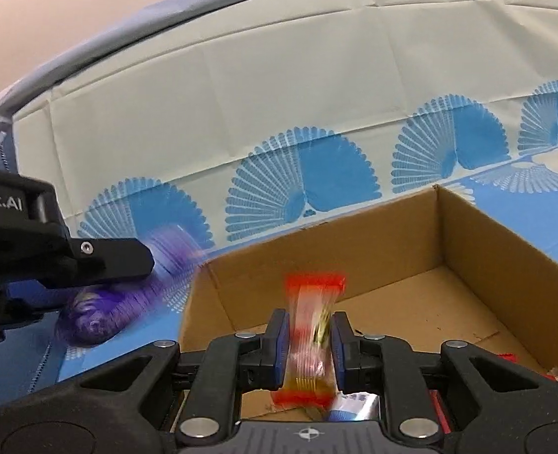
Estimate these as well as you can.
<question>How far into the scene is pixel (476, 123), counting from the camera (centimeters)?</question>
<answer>63.1 centimeters</answer>
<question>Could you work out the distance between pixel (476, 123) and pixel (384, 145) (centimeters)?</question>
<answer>20.3 centimeters</answer>
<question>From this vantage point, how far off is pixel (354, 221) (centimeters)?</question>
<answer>38.2 centimeters</answer>
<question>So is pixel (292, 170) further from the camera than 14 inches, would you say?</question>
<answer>Yes</answer>
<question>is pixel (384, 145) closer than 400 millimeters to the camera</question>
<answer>No</answer>
